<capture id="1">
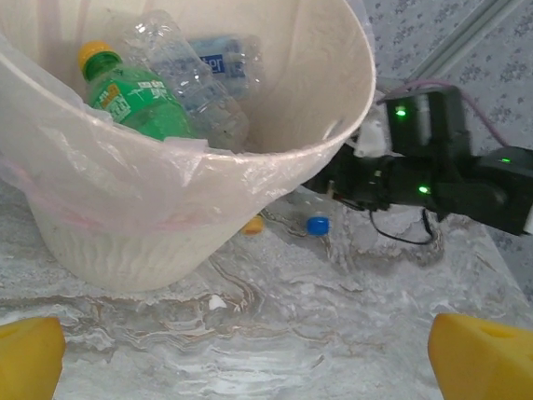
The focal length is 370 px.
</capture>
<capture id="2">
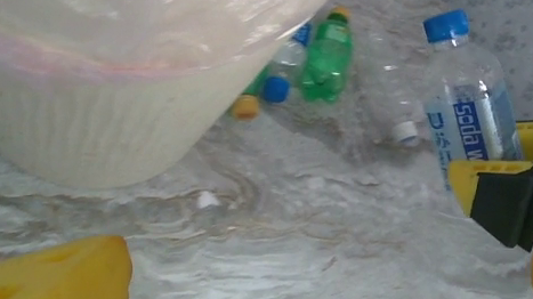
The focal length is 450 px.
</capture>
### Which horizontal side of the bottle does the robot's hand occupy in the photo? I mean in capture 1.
Right

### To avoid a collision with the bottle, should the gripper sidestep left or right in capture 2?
Left

